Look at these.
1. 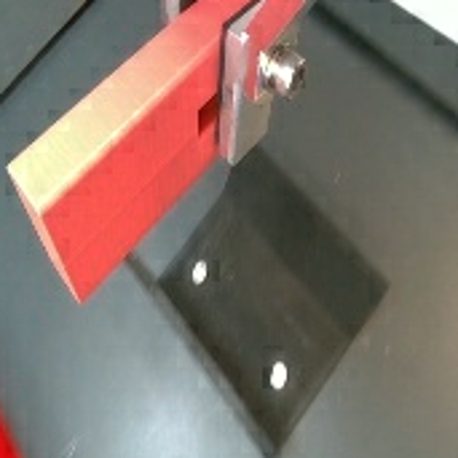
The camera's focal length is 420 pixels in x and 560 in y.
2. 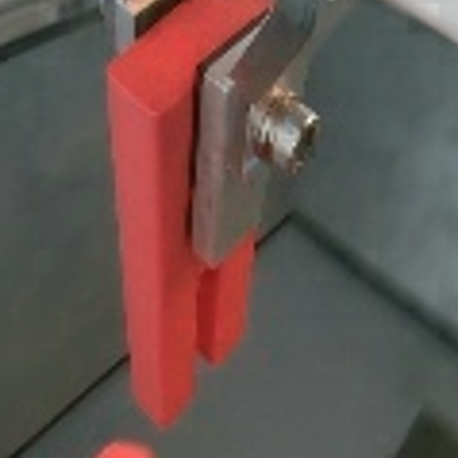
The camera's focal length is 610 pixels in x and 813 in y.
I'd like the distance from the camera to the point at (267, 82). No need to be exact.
115 millimetres.
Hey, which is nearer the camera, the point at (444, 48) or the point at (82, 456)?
The point at (82, 456).
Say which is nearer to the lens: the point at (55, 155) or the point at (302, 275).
The point at (55, 155).
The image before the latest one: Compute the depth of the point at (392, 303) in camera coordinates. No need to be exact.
298 millimetres.
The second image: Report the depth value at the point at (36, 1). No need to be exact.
1034 millimetres.
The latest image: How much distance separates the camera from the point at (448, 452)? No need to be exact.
486 millimetres.
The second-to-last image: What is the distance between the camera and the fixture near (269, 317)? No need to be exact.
296 millimetres.
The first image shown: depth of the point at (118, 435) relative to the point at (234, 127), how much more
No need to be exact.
155 millimetres.
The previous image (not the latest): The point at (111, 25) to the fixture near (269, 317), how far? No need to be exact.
251 millimetres.
